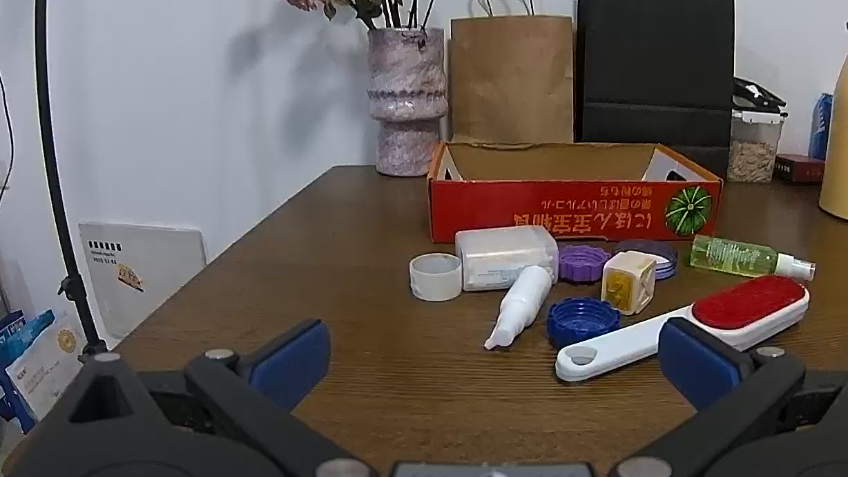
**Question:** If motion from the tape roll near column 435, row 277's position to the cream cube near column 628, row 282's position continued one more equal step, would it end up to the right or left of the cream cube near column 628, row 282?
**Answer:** Right

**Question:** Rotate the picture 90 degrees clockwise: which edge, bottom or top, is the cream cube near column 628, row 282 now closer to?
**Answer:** Bottom

